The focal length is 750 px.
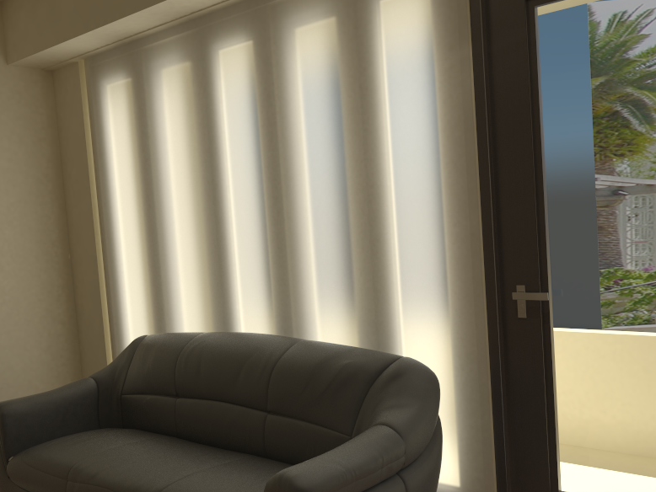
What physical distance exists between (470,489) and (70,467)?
5.80 feet

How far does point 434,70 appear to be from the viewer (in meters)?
3.09

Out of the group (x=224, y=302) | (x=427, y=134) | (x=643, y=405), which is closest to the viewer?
(x=643, y=405)

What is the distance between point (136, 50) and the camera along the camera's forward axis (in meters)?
4.52

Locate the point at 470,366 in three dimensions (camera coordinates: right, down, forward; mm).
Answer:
(595, 504, 3071)

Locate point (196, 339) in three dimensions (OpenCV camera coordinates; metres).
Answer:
(-0.67, 0.48, 3.85)

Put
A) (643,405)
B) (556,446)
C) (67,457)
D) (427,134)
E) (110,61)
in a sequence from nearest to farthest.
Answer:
(643,405), (556,446), (427,134), (67,457), (110,61)

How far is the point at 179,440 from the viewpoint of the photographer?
362 cm

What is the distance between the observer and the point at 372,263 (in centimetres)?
340

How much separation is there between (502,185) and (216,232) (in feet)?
5.81

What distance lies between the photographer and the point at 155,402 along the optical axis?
153 inches

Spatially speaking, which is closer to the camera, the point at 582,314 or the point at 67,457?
the point at 582,314

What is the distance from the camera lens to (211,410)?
3.57 meters

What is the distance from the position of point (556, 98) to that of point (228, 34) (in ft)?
6.11

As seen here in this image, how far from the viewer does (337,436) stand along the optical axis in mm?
3012

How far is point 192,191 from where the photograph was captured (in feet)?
14.0

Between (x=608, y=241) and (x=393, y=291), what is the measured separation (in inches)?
38.9

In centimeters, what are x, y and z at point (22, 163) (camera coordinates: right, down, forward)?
(-201, -54, 507)

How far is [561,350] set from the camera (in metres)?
2.86

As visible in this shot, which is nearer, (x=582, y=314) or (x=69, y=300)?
(x=582, y=314)

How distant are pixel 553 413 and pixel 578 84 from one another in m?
1.27

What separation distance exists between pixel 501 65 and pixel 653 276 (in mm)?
1001

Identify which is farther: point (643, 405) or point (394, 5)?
point (394, 5)
